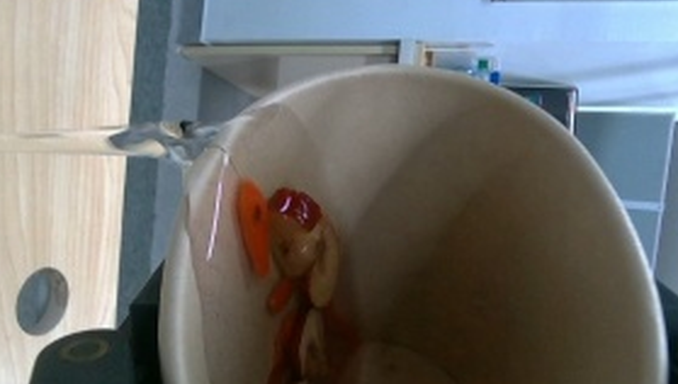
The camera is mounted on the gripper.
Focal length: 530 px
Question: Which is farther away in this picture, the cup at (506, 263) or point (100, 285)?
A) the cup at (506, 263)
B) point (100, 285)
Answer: B

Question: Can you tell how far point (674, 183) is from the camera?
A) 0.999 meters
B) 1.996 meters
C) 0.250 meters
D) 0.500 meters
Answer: B

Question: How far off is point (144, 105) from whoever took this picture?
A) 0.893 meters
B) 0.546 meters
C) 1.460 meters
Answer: C

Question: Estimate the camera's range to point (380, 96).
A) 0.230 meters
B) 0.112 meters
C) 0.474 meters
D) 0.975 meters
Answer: B

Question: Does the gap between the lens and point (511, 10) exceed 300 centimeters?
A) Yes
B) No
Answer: B

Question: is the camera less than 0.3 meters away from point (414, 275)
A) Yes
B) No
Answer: A

